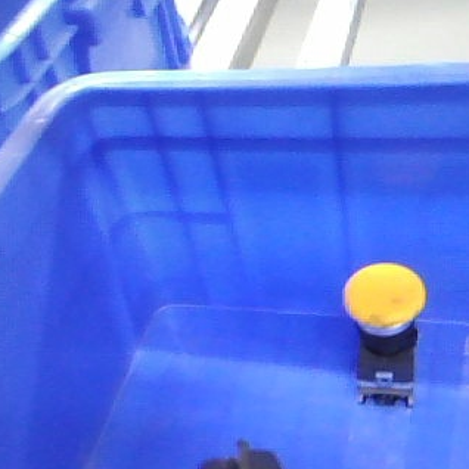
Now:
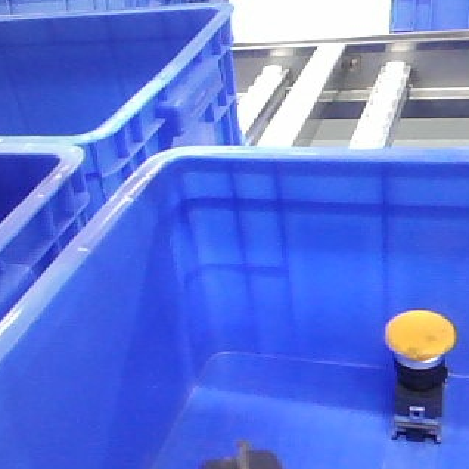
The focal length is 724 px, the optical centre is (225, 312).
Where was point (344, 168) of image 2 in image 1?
[285, 96]
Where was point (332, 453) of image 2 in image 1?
[292, 424]
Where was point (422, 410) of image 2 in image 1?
[390, 376]
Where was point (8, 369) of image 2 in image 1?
out of view
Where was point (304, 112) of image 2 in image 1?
out of view
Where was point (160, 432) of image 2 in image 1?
[98, 412]
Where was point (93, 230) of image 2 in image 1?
out of view
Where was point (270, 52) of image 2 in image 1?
out of view
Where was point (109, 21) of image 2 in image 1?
out of view
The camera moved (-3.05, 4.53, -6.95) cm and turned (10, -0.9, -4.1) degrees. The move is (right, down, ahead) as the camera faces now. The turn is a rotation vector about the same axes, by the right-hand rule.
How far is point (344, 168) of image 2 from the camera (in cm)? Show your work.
Match in image 1: (285, 96)
Lens distortion: small
With the camera's turn undone = (285, 96) rotated by (-10, 0.9, 4.1) degrees = (305, 233)
Disparity in y = 233 - 168 = 65 px
Pixels from centre = 233 - 312 = -79 px
Depth = (focal length * move down - pixels from centre * move ahead) / disparity = (724 * 4.53 - (-79) * (-6.95)) / 65 = (3279.72 - 549.05) / 65 = 2730.67 / 65 = 42.0 cm
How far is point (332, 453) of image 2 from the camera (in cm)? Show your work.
Match in image 1: (292, 424)
Lens distortion: small
With the camera's turn undone = (292, 424) rotated by (-10, 0.9, 4.1) degrees = (294, 564)
Disparity in y = 564 - 453 = 111 px
Pixels from centre = 564 - 312 = 252 px
Depth = (focal length * move down - pixels from centre * move ahead) / disparity = (724 * 4.53 - 252 * (-6.95)) / 111 = (3279.72 - (-1751.4)) / 111 = 5031.12 / 111 = 45.3 cm
